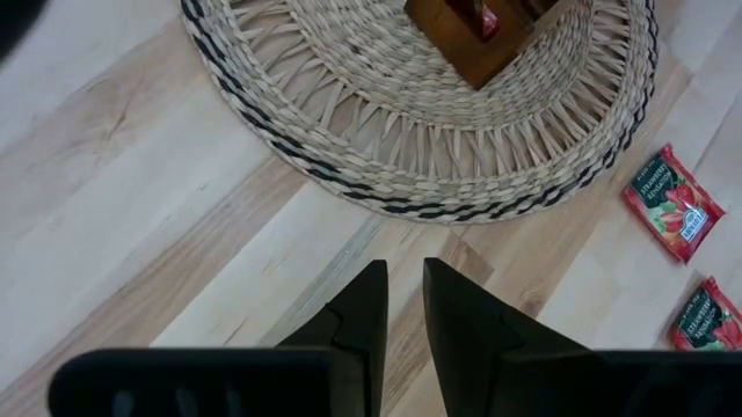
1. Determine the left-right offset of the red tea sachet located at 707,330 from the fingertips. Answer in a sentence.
The left/right gap between the gripper fingers and the red tea sachet located at 707,330 measures 0.240 metres to the right.
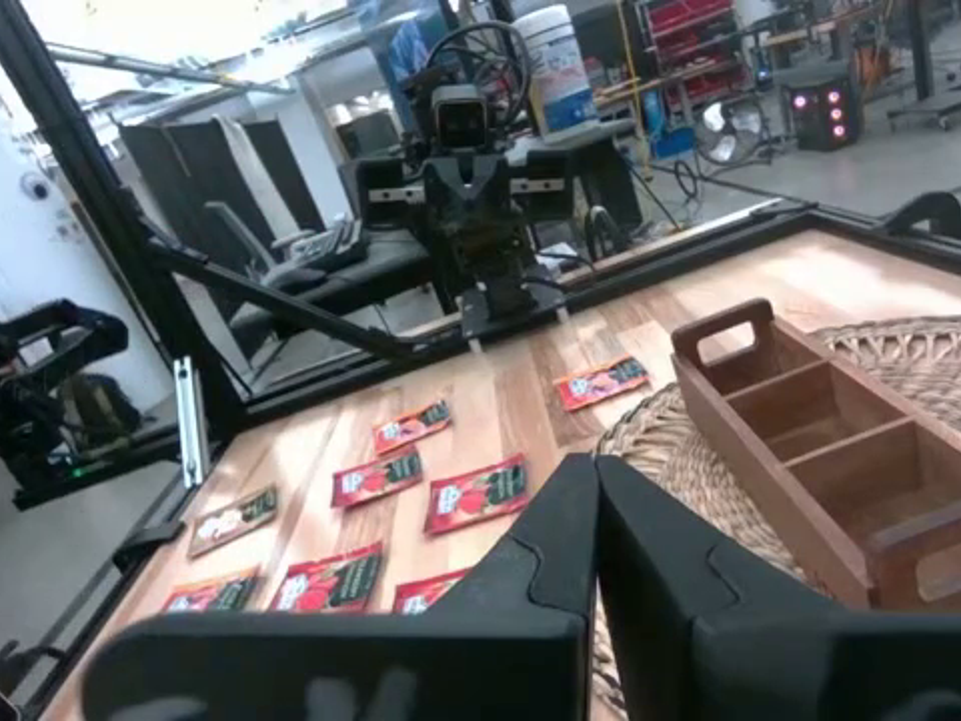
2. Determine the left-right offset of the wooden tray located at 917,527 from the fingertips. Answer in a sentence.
The left/right gap between the gripper fingers and the wooden tray located at 917,527 measures 0.123 metres to the right.
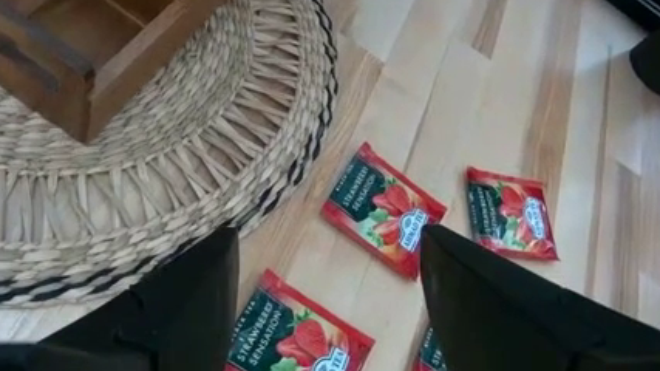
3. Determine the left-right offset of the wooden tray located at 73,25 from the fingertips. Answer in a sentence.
The left/right gap between the gripper fingers and the wooden tray located at 73,25 measures 0.131 metres to the left.
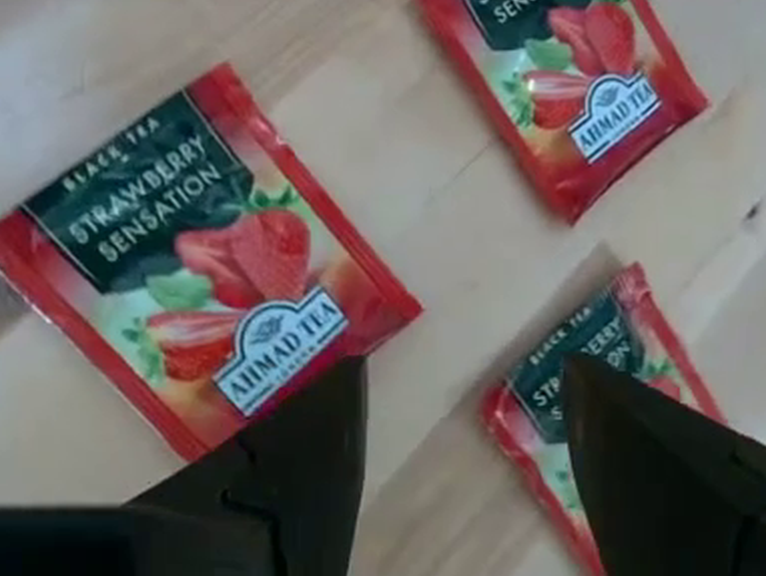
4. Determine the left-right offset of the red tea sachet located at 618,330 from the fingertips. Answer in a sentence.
The left/right gap between the gripper fingers and the red tea sachet located at 618,330 measures 0.050 metres to the right.
